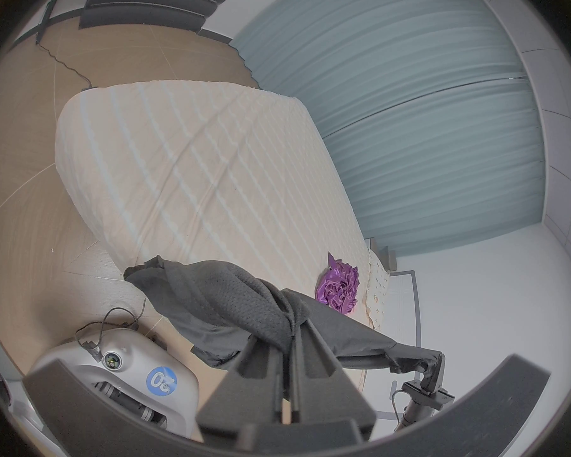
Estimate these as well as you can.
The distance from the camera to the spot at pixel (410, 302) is 128.0 centimeters.
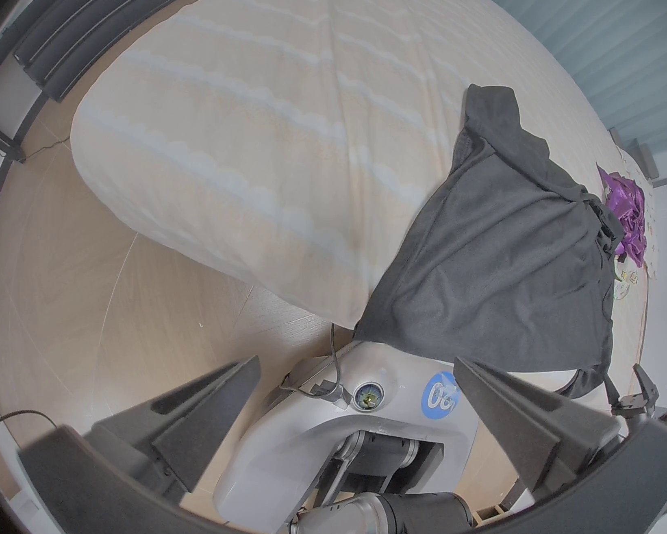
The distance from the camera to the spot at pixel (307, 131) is 14.6 centimeters.
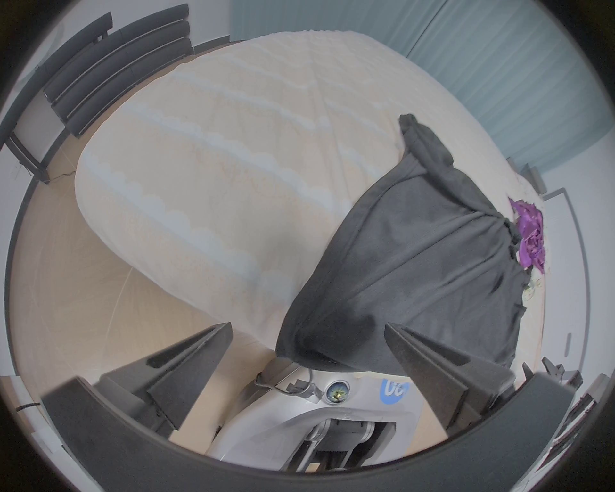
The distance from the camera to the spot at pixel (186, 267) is 10.1 centimeters.
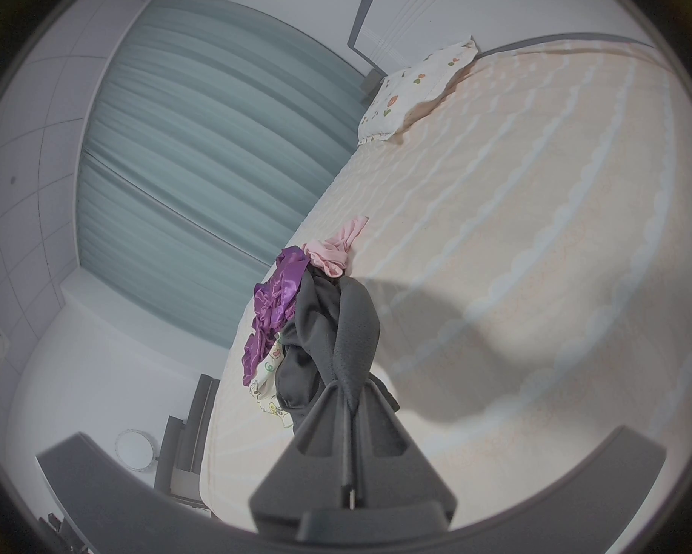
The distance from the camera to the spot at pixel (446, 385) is 13.5 centimeters.
